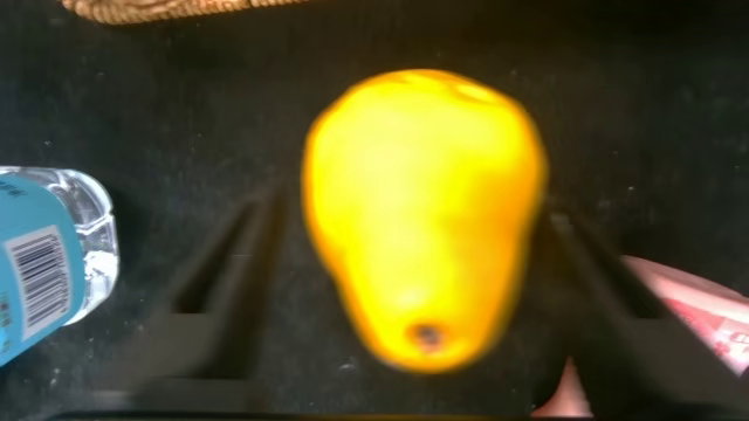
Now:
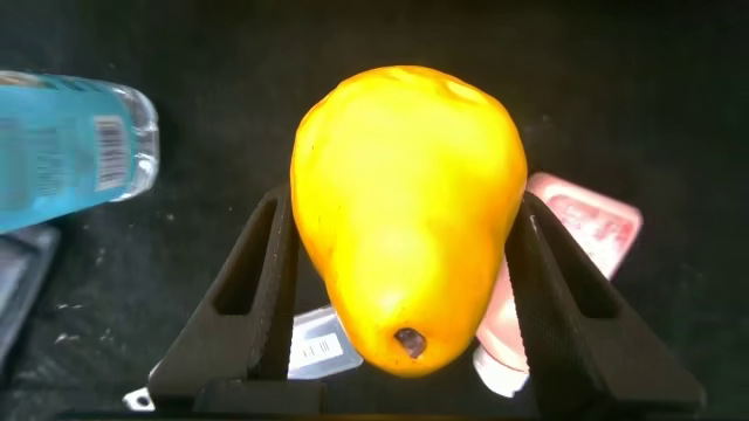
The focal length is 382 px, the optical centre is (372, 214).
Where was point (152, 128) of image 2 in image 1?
[107, 219]
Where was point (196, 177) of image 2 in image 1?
[169, 276]
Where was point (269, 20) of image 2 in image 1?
[252, 75]
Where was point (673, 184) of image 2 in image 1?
out of view
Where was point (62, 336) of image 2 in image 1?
out of view
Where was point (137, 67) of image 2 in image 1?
[80, 144]
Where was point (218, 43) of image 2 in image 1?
[185, 109]
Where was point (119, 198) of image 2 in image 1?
[67, 321]
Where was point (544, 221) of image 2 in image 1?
on the gripper
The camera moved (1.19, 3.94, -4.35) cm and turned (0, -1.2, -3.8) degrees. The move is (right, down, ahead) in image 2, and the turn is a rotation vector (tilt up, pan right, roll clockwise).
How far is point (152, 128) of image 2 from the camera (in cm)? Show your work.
Same point in image 1: (107, 219)
Lens distortion: small
Corrected for the turn = (107, 219) rotated by (0, 1.2, 3.8) degrees = (119, 202)
Disparity in y = 202 - 128 = 74 px
Pixels from centre = 202 - 214 = -12 px
Depth = (focal length * move down - pixels from centre * move ahead) / disparity = (382 * 3.94 - (-12) * (-4.35)) / 74 = (1505.08 - 52.2) / 74 = 1452.88 / 74 = 19.6 cm
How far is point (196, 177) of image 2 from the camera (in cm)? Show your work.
Same point in image 1: (169, 276)
Lens distortion: small
Corrected for the turn = (169, 276) rotated by (0, 1.2, 3.8) degrees = (176, 262)
Disparity in y = 262 - 177 = 85 px
Pixels from centre = 262 - 214 = 48 px
Depth = (focal length * move down - pixels from centre * move ahead) / disparity = (382 * 3.94 - 48 * (-4.35)) / 85 = (1505.08 - (-208.8)) / 85 = 1713.88 / 85 = 20.2 cm
